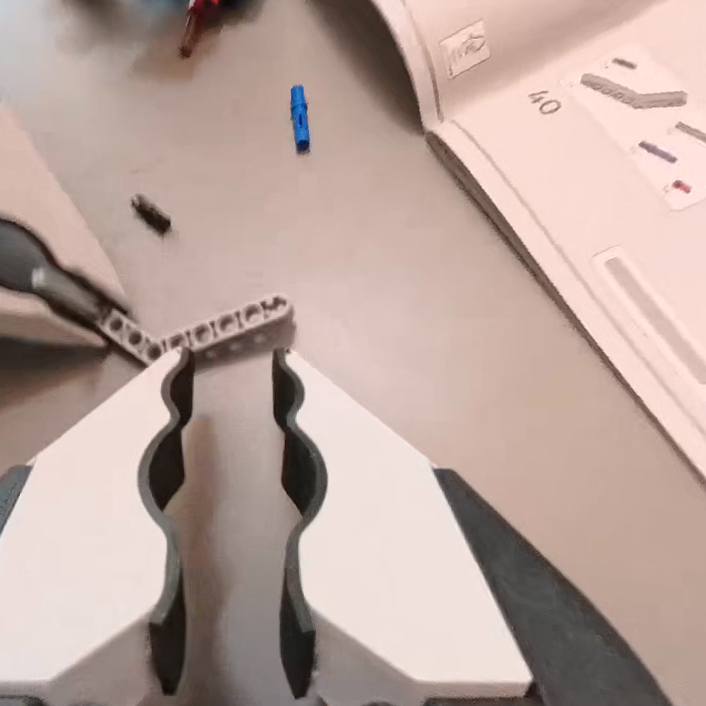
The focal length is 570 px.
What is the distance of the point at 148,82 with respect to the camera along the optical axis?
21.9cm

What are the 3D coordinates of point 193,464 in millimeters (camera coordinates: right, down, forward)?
(-49, 34, 160)

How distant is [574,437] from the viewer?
0.164 m

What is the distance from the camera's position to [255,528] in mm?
153

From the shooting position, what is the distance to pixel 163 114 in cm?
21.2

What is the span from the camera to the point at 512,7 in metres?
0.200

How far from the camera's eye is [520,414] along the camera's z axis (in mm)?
167

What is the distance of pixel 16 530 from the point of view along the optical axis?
0.070 metres

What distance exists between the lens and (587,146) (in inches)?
7.60

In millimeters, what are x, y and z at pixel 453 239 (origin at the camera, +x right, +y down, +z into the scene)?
(26, -33, 189)

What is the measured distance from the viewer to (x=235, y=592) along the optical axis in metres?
0.146
